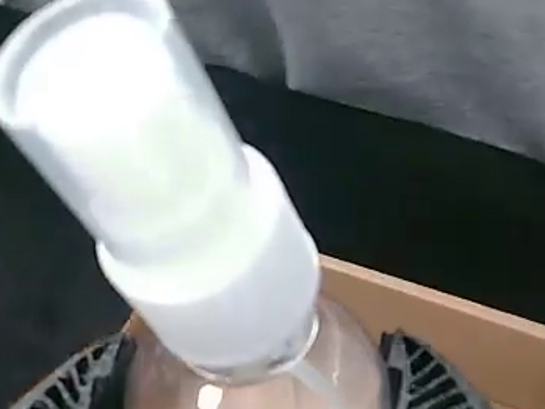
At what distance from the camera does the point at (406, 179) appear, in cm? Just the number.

36.5

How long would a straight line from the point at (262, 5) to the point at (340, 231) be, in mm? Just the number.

126

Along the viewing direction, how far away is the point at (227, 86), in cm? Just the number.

40.7

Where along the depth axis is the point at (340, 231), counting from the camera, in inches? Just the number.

13.5

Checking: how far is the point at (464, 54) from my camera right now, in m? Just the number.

0.349

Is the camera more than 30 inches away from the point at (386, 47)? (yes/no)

No

